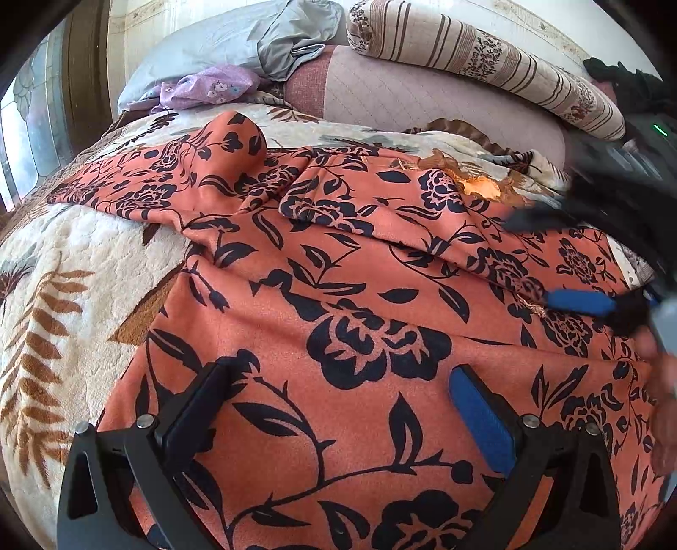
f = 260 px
- Can you estimate how far the point at pixel x=423, y=102 is from the lilac cloth at pixel x=207, y=85 (millimeters)?
- 438 mm
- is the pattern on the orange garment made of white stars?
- No, the pattern is dark flowers and leaves.
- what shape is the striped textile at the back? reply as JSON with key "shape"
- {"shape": "cylindrical roll"}
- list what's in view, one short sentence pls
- An orange floral garment, a cream leaf-patterned blanket, a rolled striped textile, a pinkish bolster or cushion, a grey bundle, a lilac cloth, gripper parts and part of a hand.
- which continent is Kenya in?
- Africa
- Assess if the point at pixel x=423, y=102 is at a larger distance from the camera than the lilac cloth at pixel x=207, y=85.
- yes
